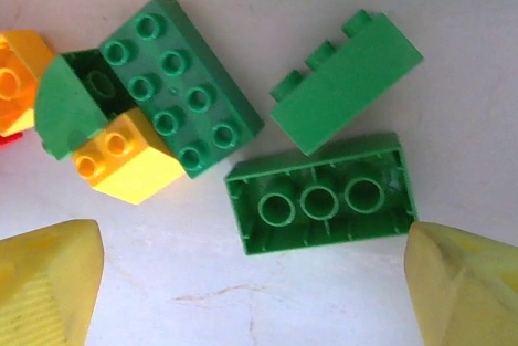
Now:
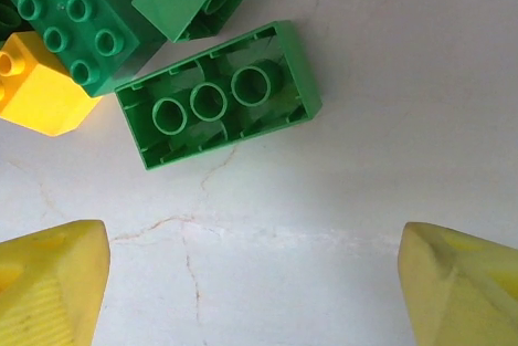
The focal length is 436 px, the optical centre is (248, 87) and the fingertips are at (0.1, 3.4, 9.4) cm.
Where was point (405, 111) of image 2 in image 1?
[483, 222]
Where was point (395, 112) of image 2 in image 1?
[475, 222]
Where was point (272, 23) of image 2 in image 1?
[396, 147]
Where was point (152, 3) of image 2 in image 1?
[292, 119]
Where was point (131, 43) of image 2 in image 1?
[245, 137]
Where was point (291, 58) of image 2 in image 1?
[407, 178]
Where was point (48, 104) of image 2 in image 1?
[143, 179]
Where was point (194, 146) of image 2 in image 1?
[299, 240]
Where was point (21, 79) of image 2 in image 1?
[127, 158]
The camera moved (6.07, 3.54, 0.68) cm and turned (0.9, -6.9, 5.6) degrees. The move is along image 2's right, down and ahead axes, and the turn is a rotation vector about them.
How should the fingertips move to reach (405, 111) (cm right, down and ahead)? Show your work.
In image 1: (483, 222)
Lens distortion: small
Without the rotation = (483, 222) rotated by (-0.9, 6.9, -5.6) degrees = (571, 212)
Shift in x = 571 - 405 = 166 px
Pixels from centre = 571 - 248 = 323 px
Depth = (focal length * move right - pixels from centre * move ahead) / shift = (436 * 6.07 - 323 * 0.68) / 166 = (2646.52 - 219.64) / 166 = 2426.88 / 166 = 14.6 cm
Right of the camera = (x - centre x) * depth / focal length = (405 - 248) * 14.6 / 436 = 5.3 cm
Down from the camera = (y - centre y) * depth / focal length = (111 - 87) * 14.6 / 436 = 0.8 cm
Offset = (right, down, depth) - fingertips = (5.3, 0.8, 14.6) - (0.1, 3.4, 9.4) = (5.2, -2.6, 5.2) cm
Would closing now pinch that exact spot? no
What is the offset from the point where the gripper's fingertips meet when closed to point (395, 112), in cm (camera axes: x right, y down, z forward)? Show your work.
In image 1: (475, 222)
Lens distortion: small
Without the rotation = (475, 222) rotated by (-0.9, 6.9, -5.6) degrees = (562, 213)
Shift in x = 562 - 395 = 167 px
Pixels from centre = 562 - 248 = 314 px
Depth = (focal length * move right - pixels from centre * move ahead) / shift = (436 * 6.07 - 314 * 0.68) / 167 = (2646.52 - 213.52) / 167 = 2433 / 167 = 14.6 cm
Right of the camera = (x - centre x) * depth / focal length = (395 - 248) * 14.6 / 436 = 4.9 cm
Down from the camera = (y - centre y) * depth / focal length = (112 - 87) * 14.6 / 436 = 0.8 cm
Offset = (right, down, depth) - fingertips = (4.9, 0.8, 14.6) - (0.1, 3.4, 9.4) = (4.8, -2.6, 5.2) cm
Would closing now pinch that exact spot? no
